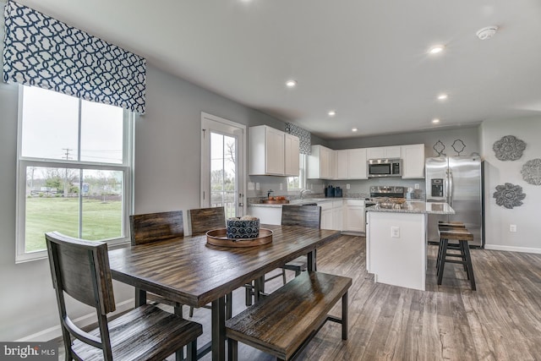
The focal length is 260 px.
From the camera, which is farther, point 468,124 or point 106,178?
point 468,124

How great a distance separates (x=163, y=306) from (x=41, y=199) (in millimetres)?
1404

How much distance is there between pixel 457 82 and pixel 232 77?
8.73ft

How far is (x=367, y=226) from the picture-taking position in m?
3.35

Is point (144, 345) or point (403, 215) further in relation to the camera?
point (403, 215)

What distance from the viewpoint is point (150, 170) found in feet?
8.91

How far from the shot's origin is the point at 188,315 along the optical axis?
7.73 ft

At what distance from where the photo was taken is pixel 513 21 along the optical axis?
1.96 m

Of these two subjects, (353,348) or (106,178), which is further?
(106,178)

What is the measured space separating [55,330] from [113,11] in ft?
7.88

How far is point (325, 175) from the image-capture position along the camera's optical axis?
20.3 feet

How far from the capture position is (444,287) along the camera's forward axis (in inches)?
118

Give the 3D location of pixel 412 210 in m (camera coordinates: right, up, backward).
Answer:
(1.61, -0.34, -2.96)

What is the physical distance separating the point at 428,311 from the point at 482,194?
142 inches

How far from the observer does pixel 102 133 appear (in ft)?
7.88

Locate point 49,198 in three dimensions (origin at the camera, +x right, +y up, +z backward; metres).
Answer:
(-1.72, -0.14, -2.04)

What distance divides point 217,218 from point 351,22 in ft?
6.50

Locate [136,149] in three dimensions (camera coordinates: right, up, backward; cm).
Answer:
(-132, 31, -259)

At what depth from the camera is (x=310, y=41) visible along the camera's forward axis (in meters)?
2.23

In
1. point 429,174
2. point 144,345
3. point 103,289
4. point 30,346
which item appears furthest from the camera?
point 429,174

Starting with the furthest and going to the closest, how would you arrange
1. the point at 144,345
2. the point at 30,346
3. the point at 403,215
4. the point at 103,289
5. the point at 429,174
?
the point at 429,174
the point at 403,215
the point at 30,346
the point at 144,345
the point at 103,289

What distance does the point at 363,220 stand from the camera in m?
5.91

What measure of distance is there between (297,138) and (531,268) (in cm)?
396
